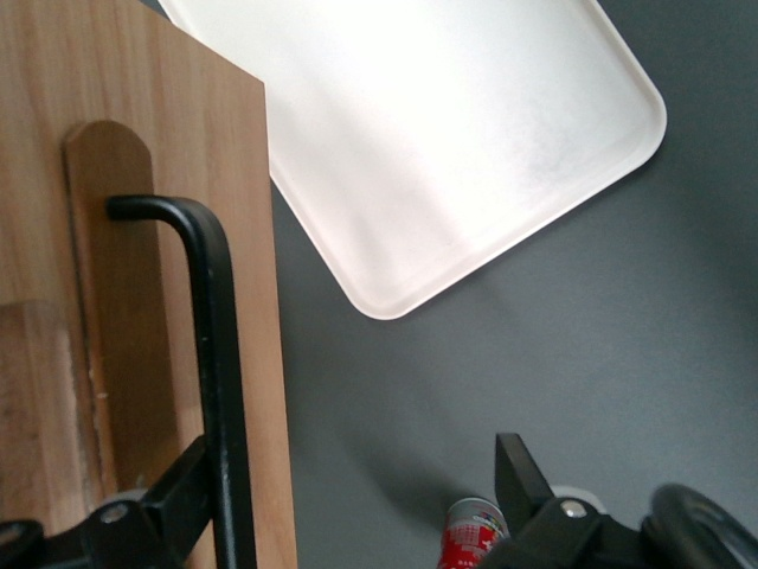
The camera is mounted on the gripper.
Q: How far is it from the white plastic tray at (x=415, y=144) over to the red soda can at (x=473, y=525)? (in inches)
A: 12.1
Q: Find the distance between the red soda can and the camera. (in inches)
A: 14.2
